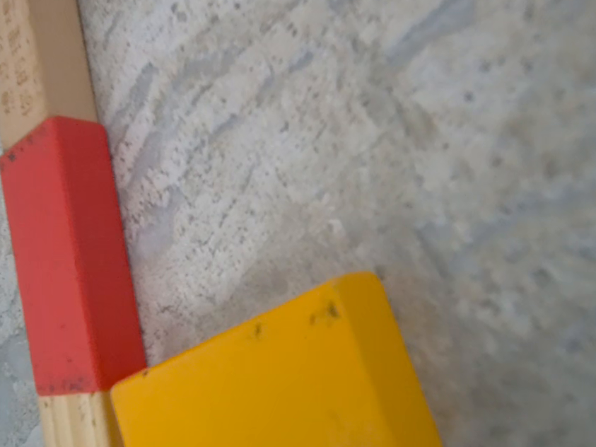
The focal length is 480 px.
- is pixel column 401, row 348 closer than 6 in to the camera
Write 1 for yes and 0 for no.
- 1
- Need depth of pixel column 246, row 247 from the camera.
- roughly 3.7 in
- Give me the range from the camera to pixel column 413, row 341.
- roughly 3.0 in
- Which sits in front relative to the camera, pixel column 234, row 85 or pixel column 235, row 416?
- pixel column 235, row 416
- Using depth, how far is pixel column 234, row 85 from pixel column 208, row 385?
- roughly 2.1 in
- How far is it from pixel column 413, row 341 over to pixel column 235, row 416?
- roughly 1.2 in
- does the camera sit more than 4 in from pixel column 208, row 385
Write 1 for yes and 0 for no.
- 0
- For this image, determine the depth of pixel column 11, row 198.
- roughly 4.6 in
